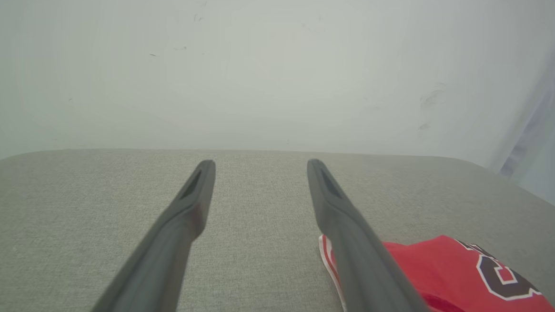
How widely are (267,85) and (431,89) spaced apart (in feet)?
1.745

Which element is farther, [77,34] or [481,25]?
[481,25]

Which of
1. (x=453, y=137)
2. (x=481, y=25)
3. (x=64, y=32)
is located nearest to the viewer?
(x=64, y=32)

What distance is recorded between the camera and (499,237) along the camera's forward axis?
1.095 ft

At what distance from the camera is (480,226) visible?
35.1 centimetres

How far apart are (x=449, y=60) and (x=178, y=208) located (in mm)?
905

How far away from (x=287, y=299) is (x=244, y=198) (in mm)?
148

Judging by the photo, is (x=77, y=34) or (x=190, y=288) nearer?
(x=190, y=288)

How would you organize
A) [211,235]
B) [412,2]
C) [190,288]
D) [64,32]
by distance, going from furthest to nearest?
[412,2] → [64,32] → [211,235] → [190,288]

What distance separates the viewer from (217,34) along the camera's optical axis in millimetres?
545

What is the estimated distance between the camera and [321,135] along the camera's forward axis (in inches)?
29.16

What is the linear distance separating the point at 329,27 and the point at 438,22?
331 millimetres

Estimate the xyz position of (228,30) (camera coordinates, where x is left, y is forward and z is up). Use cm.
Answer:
(11.7, 54.7, 30.2)

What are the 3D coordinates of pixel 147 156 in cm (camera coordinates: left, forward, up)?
(24.4, 43.0, 0.0)

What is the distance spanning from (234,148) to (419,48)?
2.017 ft

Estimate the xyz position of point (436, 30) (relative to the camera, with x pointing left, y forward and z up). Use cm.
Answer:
(-45.4, 65.3, 35.9)

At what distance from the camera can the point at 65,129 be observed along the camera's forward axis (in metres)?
0.573

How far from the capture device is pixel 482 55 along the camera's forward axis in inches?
28.38

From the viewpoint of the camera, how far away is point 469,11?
0.644 metres

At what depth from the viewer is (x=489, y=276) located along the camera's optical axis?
0.737 ft

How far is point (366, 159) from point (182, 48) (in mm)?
504

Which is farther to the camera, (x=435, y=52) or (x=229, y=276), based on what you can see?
(x=435, y=52)

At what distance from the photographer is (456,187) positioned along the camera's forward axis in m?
0.456
